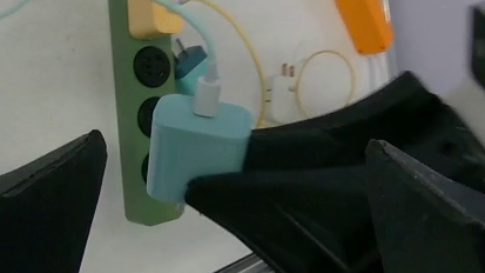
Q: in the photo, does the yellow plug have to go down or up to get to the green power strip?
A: Down.
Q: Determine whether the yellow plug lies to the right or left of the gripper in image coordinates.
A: Left.
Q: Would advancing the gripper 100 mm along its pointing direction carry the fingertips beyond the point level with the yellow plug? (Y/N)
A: N.
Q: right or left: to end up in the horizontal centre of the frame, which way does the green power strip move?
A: Right.
